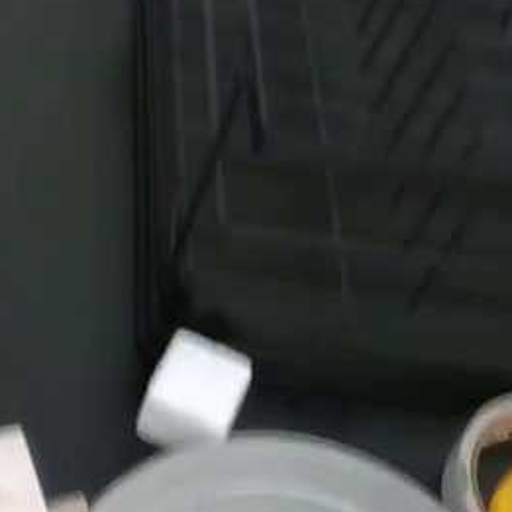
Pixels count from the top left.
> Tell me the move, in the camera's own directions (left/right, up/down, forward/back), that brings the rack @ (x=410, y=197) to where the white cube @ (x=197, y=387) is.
0.099 m left / 0.084 m down / 0.137 m back.
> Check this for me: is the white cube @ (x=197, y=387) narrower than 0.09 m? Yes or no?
Yes.
